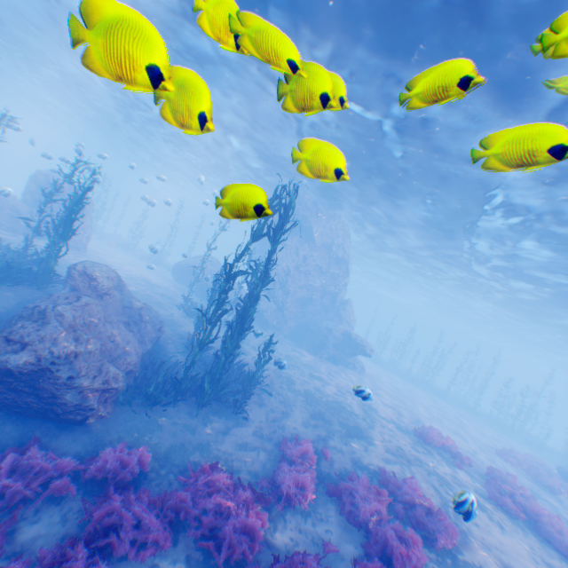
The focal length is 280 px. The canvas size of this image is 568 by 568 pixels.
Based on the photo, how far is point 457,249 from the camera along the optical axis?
2289cm

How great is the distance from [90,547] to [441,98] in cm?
843

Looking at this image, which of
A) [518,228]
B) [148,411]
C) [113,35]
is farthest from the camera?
[518,228]

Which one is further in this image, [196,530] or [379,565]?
[196,530]

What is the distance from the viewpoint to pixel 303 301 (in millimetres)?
27031

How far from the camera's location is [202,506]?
634 centimetres

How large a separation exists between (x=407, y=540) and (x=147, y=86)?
31.2ft

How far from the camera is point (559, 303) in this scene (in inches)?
955

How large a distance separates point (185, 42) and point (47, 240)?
16.1 m

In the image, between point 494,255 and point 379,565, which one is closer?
point 379,565

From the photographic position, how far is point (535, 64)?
26.2 feet

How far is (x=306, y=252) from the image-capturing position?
25828 mm

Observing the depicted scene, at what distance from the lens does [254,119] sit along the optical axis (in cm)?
1756

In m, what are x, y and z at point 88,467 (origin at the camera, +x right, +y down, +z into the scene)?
(-4.51, 4.22, 6.54)

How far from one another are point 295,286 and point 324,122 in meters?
13.6

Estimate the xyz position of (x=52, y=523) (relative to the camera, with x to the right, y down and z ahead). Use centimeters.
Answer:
(-450, 466, 553)

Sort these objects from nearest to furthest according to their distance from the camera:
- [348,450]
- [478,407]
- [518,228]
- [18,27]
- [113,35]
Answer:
1. [113,35]
2. [348,450]
3. [518,228]
4. [18,27]
5. [478,407]

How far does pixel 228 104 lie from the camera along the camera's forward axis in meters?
17.2

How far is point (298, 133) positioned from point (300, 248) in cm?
1053

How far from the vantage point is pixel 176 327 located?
14.5 meters

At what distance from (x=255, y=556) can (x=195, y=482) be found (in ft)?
6.52

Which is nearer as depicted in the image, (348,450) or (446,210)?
(348,450)

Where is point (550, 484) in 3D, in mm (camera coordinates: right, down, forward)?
(14812, 11115, 15773)
